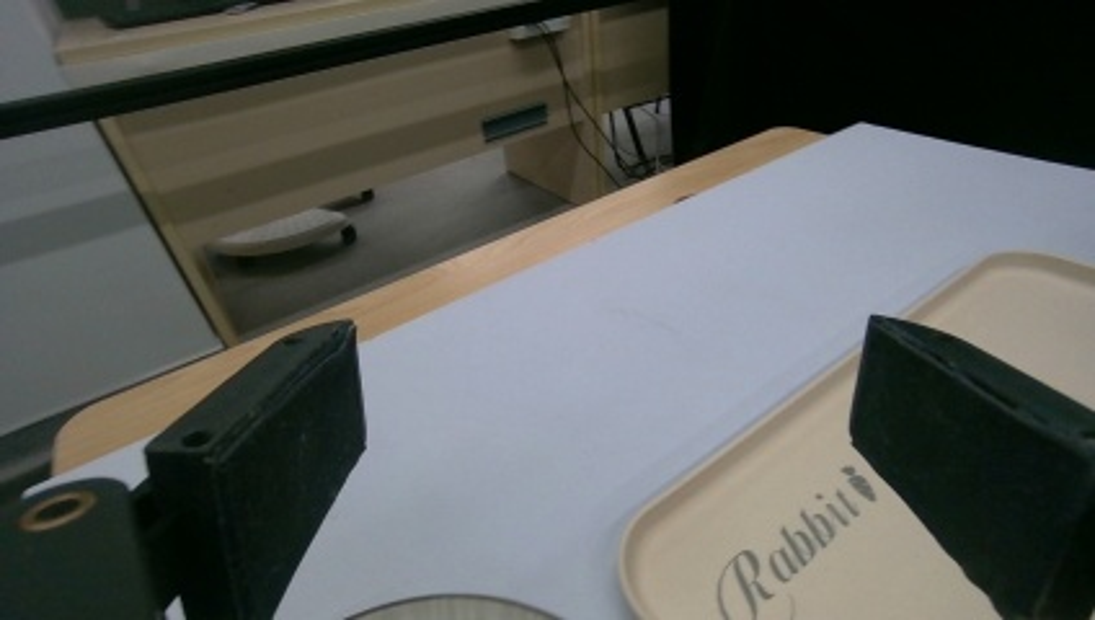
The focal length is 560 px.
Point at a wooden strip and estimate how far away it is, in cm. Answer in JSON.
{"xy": [427, 293], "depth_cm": 47.2}
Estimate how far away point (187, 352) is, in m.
1.284
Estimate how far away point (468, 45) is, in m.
1.346
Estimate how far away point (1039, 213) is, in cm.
44.1
